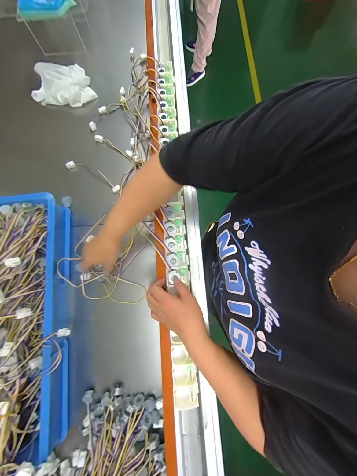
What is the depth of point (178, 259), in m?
0.38
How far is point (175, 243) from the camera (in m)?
0.39
